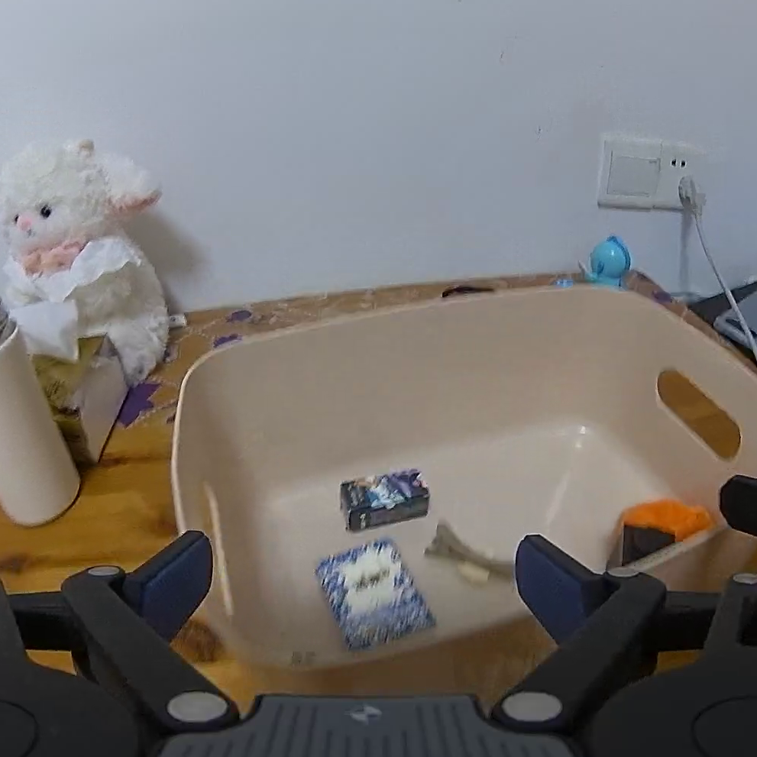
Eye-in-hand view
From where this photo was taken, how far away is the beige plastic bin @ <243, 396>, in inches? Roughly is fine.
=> 13 in
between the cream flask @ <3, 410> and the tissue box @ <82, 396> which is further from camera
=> the tissue box
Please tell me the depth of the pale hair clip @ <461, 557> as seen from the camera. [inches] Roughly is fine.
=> 13 in
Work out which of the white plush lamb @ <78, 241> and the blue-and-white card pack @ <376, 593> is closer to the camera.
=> the blue-and-white card pack
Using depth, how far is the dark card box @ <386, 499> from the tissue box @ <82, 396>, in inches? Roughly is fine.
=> 9 in
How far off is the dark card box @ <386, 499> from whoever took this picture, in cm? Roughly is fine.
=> 34 cm
